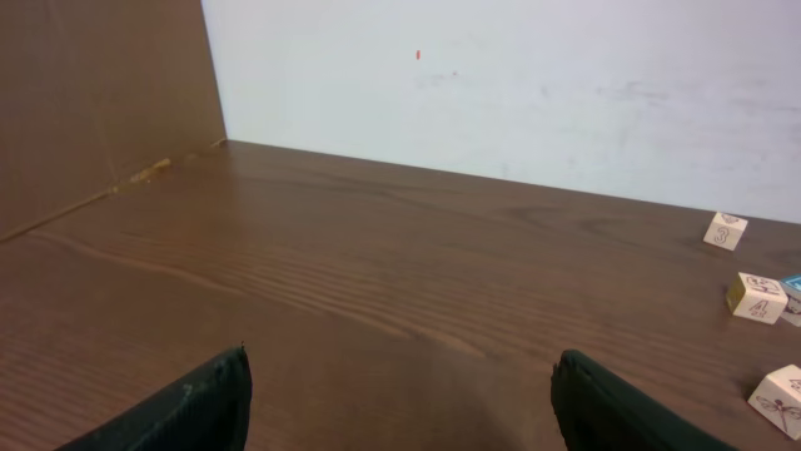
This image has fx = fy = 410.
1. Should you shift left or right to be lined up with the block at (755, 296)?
right
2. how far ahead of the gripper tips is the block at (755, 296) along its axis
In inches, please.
8.5 inches
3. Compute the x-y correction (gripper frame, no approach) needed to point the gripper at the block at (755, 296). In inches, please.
12.0 inches to the right, 5.3 inches down
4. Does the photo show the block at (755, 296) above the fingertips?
yes
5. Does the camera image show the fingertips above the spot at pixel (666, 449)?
yes
